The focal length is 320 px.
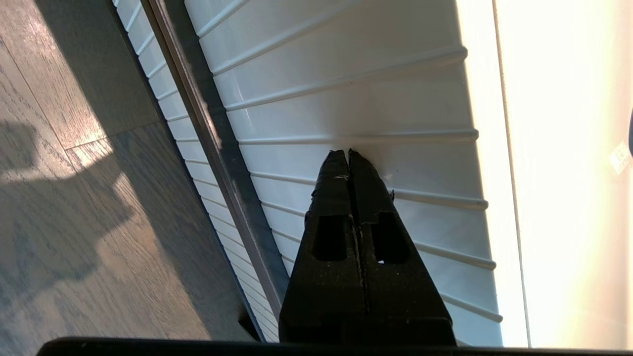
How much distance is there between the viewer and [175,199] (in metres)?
0.44

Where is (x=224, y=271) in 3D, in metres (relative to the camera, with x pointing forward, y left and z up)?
(0.492, 0.146, -0.142)

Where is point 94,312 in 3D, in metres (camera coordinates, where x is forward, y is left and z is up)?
(0.387, 0.276, -0.163)

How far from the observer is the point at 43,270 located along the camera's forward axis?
1.162 feet

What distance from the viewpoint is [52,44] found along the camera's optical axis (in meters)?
0.35

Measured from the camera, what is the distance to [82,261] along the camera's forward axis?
1.237 feet

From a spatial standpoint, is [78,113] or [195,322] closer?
[78,113]

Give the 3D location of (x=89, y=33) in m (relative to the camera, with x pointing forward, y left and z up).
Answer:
(0.366, 0.266, 0.169)

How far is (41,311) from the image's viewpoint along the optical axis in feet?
1.16

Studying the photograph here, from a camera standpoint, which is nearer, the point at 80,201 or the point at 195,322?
the point at 80,201

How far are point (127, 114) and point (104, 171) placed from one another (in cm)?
7.6

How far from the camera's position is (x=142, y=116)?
40.8 centimetres

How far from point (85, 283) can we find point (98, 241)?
0.05m

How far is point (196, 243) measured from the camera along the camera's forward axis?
1.520ft

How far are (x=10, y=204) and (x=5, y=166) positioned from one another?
0.04m

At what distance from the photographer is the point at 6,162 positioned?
33.0cm

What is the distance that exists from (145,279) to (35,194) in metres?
0.16

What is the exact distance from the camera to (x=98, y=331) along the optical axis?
39.0cm

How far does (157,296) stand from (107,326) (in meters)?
0.06

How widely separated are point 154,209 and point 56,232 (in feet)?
0.34
